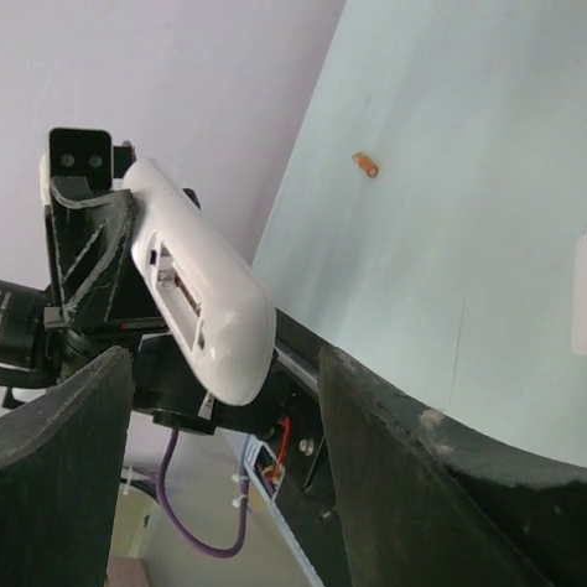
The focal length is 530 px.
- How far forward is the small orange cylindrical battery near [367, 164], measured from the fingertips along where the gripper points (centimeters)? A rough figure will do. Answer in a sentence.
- Moving straight along its axis, the tool tip reaches the level of the small orange cylindrical battery near [367, 164] after 33 cm.
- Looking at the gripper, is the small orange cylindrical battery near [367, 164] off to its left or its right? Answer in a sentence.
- Compared with the jaws, the small orange cylindrical battery near [367, 164] is off to the right.
